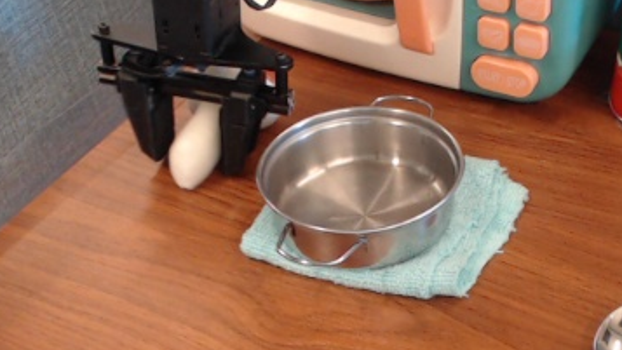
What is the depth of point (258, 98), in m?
0.530
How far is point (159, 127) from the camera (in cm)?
56.1
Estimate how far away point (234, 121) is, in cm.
53.3
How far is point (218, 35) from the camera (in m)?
0.520
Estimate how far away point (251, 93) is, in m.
0.524
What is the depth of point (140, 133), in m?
0.550
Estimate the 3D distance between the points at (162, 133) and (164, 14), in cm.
7.8
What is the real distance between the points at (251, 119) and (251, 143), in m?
0.015
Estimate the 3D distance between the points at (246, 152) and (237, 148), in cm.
0.5
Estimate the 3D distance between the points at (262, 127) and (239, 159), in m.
0.024
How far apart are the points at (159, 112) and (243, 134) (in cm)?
5.3
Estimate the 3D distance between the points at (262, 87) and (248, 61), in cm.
1.8
